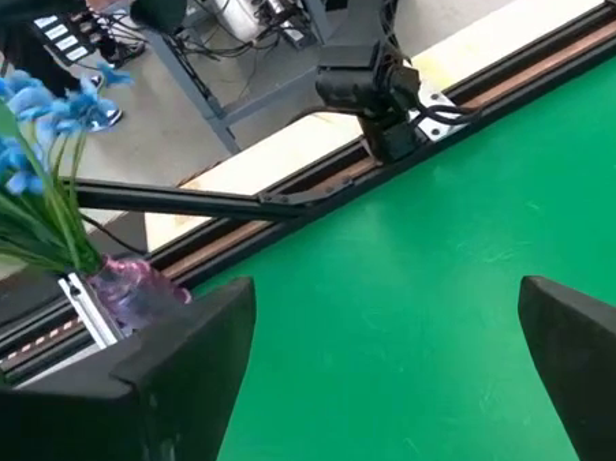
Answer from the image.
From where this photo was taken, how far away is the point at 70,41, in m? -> 1.615 metres, roughly.
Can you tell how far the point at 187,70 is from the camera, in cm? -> Looks like 170.0 centimetres.
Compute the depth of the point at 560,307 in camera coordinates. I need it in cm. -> About 8.5 centimetres.
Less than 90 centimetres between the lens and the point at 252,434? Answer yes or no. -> yes
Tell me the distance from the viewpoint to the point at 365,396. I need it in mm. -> 392 millimetres.
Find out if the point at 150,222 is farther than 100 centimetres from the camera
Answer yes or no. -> no
